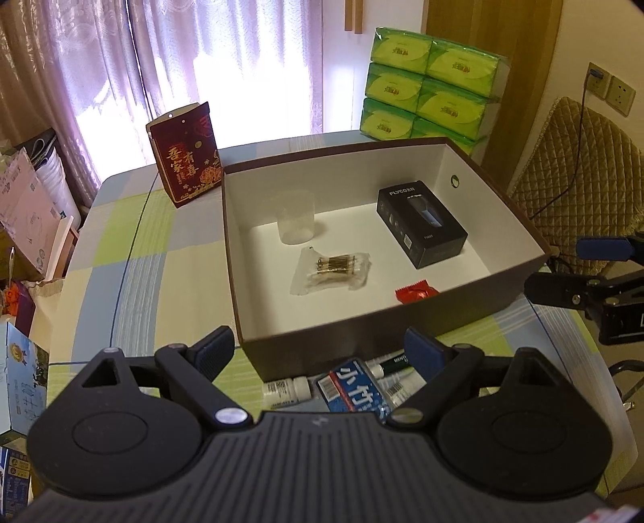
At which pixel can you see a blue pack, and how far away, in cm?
[354,388], 26.2 cm

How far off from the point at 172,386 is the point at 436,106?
0.579 metres

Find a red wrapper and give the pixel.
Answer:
(415, 292)

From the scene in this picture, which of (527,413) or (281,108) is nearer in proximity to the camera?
(527,413)

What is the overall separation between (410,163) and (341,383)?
335 millimetres

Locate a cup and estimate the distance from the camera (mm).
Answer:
(296, 221), 402 mm

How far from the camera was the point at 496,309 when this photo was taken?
0.345 metres

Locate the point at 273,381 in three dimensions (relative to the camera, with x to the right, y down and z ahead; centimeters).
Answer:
(-4.8, 12.9, 29.2)

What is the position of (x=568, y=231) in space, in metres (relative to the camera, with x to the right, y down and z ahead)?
(0.722, -0.078, 0.647)

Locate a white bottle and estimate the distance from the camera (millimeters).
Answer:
(286, 392), 278 millimeters

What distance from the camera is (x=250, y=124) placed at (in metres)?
1.369

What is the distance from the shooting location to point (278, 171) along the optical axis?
389 mm

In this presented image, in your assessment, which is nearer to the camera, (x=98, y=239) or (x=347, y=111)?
(x=98, y=239)

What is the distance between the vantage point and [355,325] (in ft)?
0.763

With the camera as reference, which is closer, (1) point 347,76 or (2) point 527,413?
(2) point 527,413

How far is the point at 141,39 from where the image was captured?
873 millimetres

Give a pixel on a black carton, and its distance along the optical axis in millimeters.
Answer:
[421,223], 392 millimeters

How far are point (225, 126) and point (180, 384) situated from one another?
151.3 cm

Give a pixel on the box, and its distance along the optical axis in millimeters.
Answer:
(443, 314), 278 millimeters

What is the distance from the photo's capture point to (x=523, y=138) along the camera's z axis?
78.2 cm

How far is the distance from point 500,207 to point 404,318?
22.1 centimetres

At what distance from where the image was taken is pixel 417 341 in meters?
0.115

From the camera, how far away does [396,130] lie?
1.861 feet
